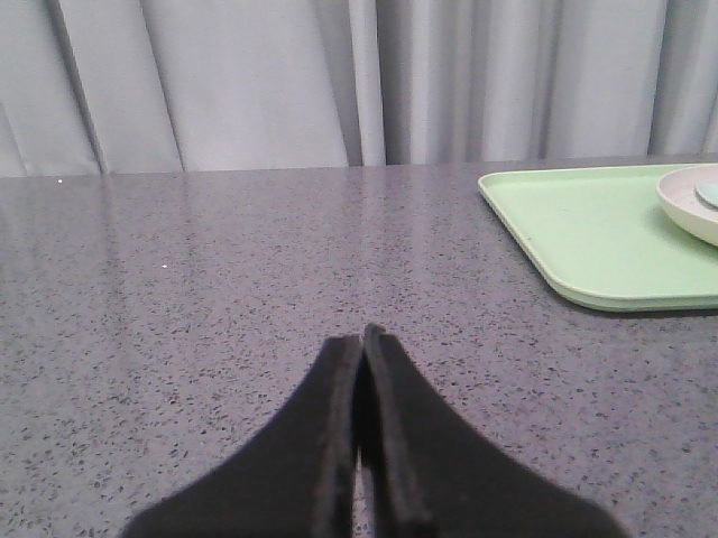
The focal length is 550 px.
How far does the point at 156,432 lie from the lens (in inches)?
9.19

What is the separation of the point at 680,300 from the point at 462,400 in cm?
14.4

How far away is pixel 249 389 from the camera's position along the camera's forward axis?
0.26 meters

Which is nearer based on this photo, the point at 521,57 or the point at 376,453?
the point at 376,453

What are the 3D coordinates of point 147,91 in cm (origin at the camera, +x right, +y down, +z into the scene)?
(-23.1, -16.7, 60.3)

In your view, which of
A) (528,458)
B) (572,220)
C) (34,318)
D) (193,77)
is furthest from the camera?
(193,77)

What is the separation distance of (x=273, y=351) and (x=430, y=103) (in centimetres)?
42.0

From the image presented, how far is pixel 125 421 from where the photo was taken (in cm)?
24.0

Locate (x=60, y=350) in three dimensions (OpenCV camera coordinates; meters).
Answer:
(-0.160, 0.057, 0.297)

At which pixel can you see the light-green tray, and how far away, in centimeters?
(595,230), 41.8 centimeters

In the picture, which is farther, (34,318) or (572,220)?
(572,220)

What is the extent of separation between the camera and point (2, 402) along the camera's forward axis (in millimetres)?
256

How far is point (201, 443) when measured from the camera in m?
0.23

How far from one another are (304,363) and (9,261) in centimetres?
27.5

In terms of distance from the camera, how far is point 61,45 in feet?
1.95

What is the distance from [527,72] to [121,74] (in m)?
0.44

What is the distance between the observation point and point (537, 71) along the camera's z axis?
2.053 feet

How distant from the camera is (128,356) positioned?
0.29m
